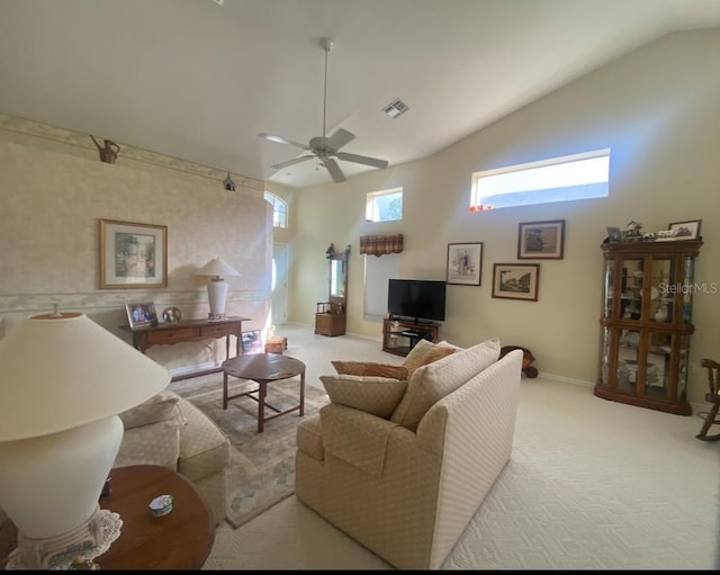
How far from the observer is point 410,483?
135cm

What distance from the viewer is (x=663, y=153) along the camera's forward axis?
3.49 meters

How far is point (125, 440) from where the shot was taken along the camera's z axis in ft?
4.66

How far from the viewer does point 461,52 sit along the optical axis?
3240 mm

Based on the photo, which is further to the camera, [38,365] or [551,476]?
[551,476]

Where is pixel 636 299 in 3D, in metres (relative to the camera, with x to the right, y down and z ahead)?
(3.08, 0.14, 3.46)

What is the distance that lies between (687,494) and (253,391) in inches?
135

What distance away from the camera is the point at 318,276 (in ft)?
23.9

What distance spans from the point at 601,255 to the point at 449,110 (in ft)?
8.89

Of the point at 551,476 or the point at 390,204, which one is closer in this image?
the point at 551,476

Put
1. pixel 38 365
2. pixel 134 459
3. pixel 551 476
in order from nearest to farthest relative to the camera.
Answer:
pixel 38 365 < pixel 134 459 < pixel 551 476

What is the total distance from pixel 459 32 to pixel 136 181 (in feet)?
12.5

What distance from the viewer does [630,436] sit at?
107 inches

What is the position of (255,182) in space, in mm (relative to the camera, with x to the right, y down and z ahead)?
(-1693, -1703, 5035)

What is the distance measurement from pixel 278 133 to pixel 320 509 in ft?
13.9

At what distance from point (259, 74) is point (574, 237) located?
4257 mm

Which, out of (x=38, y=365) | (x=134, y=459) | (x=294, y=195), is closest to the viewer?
(x=38, y=365)

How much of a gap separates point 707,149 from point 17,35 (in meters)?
6.61

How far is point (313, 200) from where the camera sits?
731cm

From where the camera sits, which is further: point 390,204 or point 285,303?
point 285,303

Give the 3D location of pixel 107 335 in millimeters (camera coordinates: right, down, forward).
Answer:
(-749, 143, 917)

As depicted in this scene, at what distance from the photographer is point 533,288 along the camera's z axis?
4336 mm

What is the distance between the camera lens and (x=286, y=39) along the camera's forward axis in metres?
2.92
